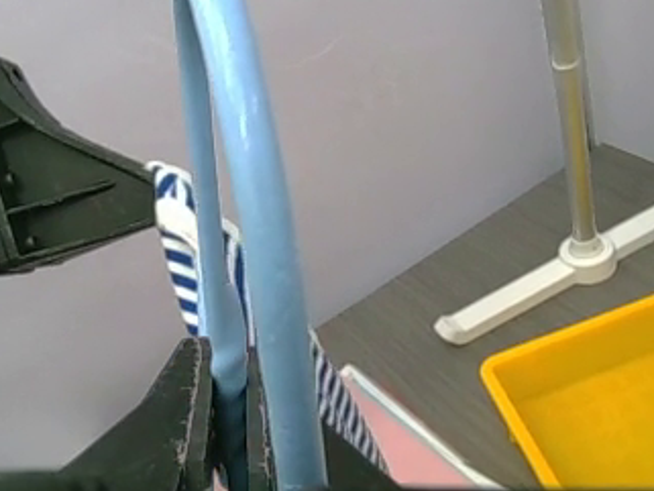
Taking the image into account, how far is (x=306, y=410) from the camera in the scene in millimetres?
82

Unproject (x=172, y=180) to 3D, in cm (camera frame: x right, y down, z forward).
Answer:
(-6.6, -2.7, 33.3)

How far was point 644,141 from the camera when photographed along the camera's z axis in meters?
1.031

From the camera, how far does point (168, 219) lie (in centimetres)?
32.6

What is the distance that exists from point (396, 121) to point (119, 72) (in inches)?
13.39

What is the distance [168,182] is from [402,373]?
584 mm

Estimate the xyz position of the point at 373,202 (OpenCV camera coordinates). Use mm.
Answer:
(54, -51, 974)

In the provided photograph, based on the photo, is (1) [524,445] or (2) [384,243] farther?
(2) [384,243]

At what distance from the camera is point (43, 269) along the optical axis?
78.9 centimetres

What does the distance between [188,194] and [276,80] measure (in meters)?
0.537

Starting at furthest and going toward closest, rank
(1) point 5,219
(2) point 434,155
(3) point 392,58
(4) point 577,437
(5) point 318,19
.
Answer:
(2) point 434,155, (3) point 392,58, (5) point 318,19, (4) point 577,437, (1) point 5,219

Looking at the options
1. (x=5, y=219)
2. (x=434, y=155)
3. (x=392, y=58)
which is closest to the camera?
(x=5, y=219)

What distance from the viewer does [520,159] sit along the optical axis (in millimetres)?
1071

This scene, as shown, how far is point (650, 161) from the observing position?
40.90 inches

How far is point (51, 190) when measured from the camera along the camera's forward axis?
1.122ft

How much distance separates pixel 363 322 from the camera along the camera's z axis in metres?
0.957

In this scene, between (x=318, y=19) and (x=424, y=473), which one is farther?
(x=318, y=19)

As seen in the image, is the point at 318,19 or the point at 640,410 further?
the point at 318,19

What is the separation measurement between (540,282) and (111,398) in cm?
49.8

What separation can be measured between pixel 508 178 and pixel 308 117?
324mm

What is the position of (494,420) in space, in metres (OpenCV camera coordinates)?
(0.161, 0.171, 0.789)

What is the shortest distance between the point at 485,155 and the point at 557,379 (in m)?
0.350

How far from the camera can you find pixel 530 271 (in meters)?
0.944
